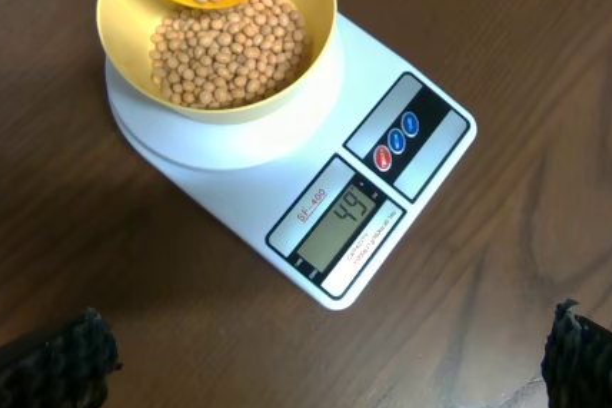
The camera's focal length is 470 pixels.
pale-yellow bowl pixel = x=309, y=5
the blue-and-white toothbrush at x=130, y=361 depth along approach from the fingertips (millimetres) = can't see any blue-and-white toothbrush
